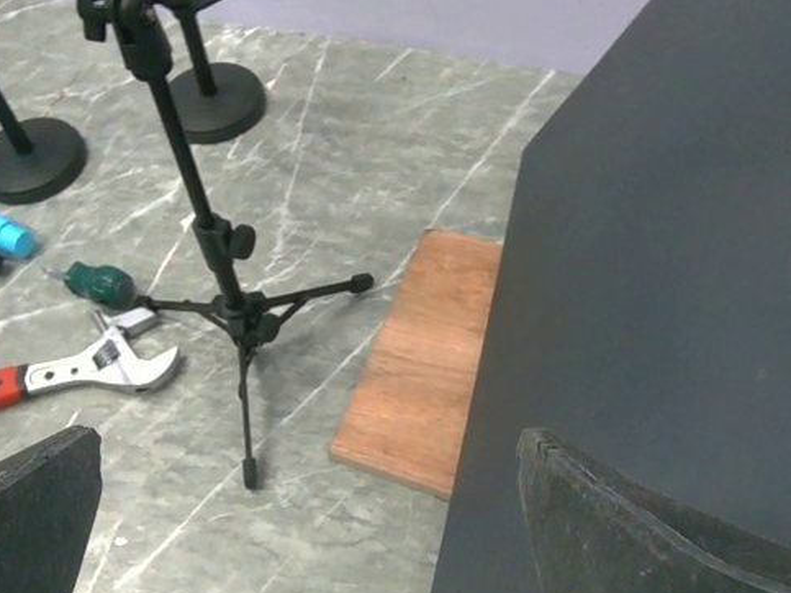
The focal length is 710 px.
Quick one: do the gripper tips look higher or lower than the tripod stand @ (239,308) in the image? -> lower
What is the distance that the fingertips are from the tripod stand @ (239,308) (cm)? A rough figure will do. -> 37 centimeters
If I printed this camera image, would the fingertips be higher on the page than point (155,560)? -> yes
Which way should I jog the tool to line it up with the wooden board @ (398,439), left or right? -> right
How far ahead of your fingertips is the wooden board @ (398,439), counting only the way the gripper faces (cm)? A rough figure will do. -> 20 centimeters
